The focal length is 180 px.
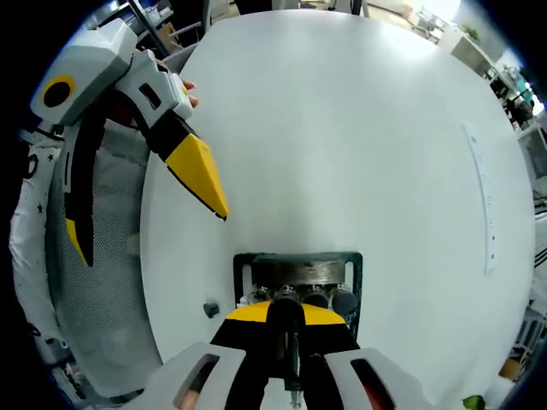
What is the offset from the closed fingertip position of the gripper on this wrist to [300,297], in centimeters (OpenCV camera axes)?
(1.0, 0.1, 0.5)

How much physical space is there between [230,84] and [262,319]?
1.016ft

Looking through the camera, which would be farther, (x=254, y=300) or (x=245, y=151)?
(x=245, y=151)

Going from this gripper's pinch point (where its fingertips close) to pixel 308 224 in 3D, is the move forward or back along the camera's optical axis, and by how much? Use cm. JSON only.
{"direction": "forward", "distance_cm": 6.6}

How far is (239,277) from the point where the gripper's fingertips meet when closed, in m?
0.08

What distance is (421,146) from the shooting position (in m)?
0.19

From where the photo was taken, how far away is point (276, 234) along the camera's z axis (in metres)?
0.19

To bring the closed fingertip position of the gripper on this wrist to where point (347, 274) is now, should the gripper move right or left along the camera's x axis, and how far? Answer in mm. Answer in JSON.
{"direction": "right", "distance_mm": 66}

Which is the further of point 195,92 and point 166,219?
point 195,92

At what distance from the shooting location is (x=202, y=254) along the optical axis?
196 millimetres

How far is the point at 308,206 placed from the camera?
19.3 centimetres

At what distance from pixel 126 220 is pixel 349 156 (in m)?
0.33

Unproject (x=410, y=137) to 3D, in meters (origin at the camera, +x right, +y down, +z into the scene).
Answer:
(0.184, -0.115, 0.194)

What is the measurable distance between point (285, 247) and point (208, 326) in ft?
0.47

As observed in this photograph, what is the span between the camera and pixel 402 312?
169mm

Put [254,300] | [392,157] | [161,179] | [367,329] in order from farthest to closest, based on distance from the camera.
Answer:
[161,179]
[392,157]
[367,329]
[254,300]

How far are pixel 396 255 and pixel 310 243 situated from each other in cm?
10.5

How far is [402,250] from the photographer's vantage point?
0.18 m

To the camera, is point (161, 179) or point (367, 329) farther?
point (161, 179)

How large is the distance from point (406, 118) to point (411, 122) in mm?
10

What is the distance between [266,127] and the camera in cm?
20.8

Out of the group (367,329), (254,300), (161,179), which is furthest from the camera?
(161,179)

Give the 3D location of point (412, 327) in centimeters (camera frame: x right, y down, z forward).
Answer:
(17.6, 15.0, 16.4)

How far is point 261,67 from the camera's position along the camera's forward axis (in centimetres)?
22.5

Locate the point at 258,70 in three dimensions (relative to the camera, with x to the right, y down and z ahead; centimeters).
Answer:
(-3.9, -24.1, 22.4)

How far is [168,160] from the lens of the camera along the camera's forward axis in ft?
0.27

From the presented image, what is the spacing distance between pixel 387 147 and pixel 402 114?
8.3 centimetres
